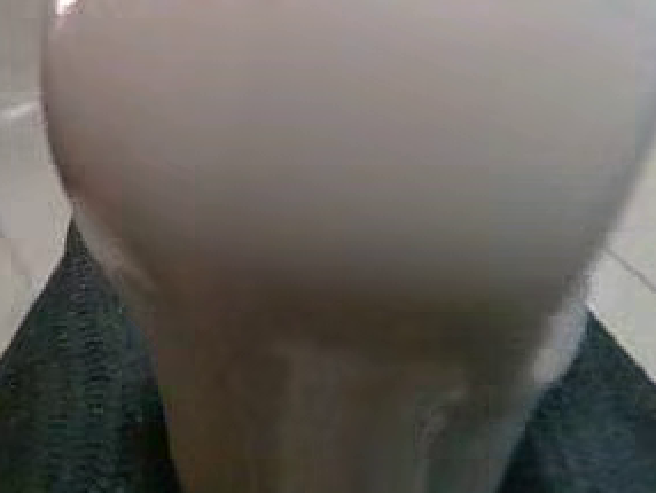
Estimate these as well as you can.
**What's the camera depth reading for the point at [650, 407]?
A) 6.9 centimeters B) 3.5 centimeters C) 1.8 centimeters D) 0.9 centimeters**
A) 6.9 centimeters

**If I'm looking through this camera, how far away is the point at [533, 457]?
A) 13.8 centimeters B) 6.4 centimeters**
B) 6.4 centimeters

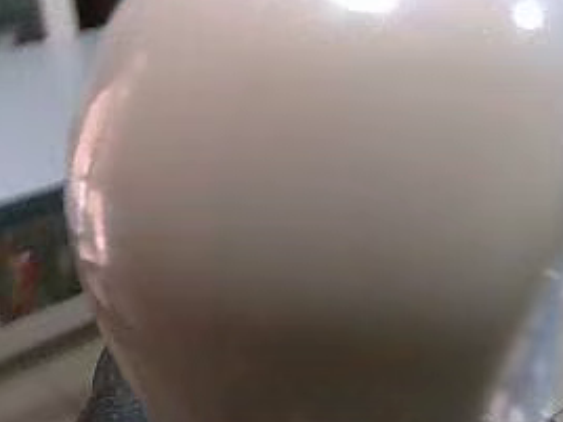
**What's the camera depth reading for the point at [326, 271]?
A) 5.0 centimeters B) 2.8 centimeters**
A) 5.0 centimeters

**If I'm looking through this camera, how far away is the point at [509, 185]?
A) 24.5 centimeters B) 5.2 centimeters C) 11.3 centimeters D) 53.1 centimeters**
B) 5.2 centimeters

